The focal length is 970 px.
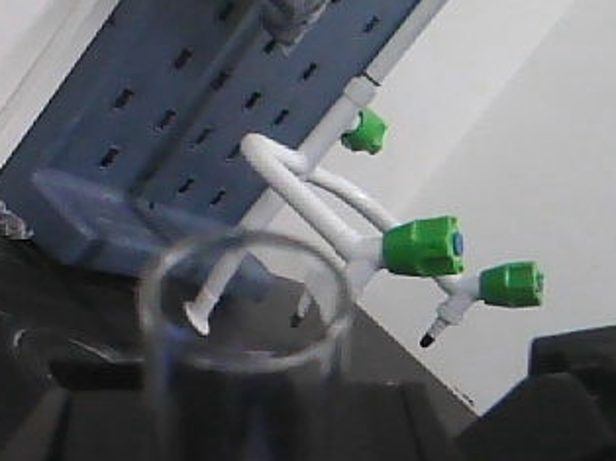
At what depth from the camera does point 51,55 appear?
764mm

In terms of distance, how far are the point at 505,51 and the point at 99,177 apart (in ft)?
2.42

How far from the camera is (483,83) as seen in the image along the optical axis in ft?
4.63

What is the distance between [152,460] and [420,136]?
4.328ft

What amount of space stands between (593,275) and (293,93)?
0.58 metres

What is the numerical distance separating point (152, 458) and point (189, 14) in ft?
2.49

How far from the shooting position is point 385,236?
2.250ft

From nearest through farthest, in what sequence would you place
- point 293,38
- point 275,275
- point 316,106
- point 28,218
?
point 275,275 → point 28,218 → point 293,38 → point 316,106

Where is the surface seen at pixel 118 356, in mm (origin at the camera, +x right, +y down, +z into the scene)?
(-146, 97, 740)

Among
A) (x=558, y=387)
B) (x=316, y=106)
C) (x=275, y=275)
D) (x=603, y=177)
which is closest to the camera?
(x=275, y=275)

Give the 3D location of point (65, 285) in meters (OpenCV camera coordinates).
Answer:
(-0.198, 0.045, 0.780)

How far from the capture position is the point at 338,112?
84.5 cm

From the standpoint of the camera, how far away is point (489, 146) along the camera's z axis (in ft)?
4.79

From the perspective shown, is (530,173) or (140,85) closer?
(140,85)

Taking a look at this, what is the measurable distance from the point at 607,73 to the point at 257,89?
641mm

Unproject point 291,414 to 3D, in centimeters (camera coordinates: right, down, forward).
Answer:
(-0.1, 1.6, 8.4)

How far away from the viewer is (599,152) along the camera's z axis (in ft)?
4.56

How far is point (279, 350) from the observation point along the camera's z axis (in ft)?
0.27

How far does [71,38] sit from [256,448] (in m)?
0.72

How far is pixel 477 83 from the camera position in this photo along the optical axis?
140.1cm

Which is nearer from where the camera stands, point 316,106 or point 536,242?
point 316,106

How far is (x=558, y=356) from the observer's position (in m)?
0.19
